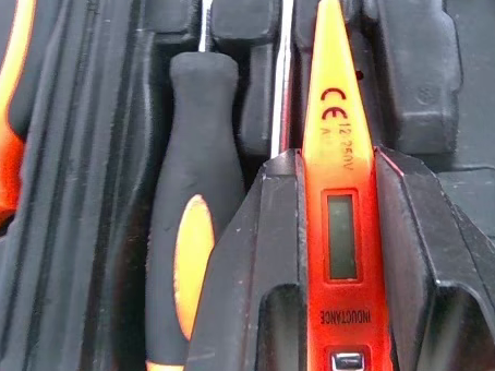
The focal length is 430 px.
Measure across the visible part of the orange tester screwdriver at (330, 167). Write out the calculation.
Physical span ≈ 1.5 cm
Endpoints: (306, 168), (374, 166)
Span in pixels = √((374 − 306)² + (168 − 166)²) = 68 px
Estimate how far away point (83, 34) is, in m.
0.107
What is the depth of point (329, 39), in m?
0.103
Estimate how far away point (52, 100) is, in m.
0.101
